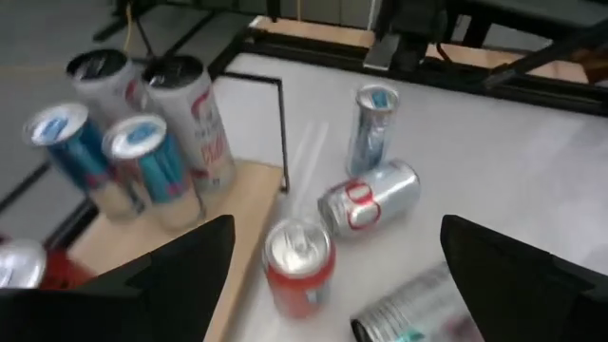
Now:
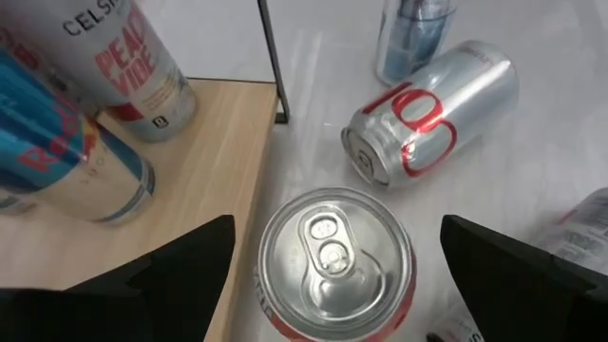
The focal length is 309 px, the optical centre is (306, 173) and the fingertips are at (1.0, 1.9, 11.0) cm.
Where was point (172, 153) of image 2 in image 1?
[217, 199]
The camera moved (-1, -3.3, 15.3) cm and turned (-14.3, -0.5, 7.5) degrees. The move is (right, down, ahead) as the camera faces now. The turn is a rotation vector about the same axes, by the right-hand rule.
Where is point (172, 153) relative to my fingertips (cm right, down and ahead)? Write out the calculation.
Match in image 1: (217, 199)
Lens distortion: small
Corrected for the turn = (217, 199) rotated by (14.3, 0.5, -7.5) degrees = (219, 133)
Parallax in x = 219 - 172 = 47 px
Pixels from centre = 219 - 306 = -87 px
Depth = (focal length * move right - pixels from centre * move ahead) / parallax = (309 * (-1) - (-87) * 15.3) / 47 = (-309 - (-1331.1)) / 47 = 1022.1 / 47 = 21.7 cm
Right of the camera = (x - centre x) * depth / focal length = (172 - 306) * 21.7 / 309 = -9.4 cm
Down from the camera = (y - centre y) * depth / focal length = (153 - 173) * 21.7 / 309 = -1.4 cm
Offset = (right, down, depth) - fingertips = (-9.4, -1.4, 21.7) - (1.0, 1.9, 11.0) = (-10.4, -3.3, 10.7) cm
If I closed now, would that point be between the fingertips? no
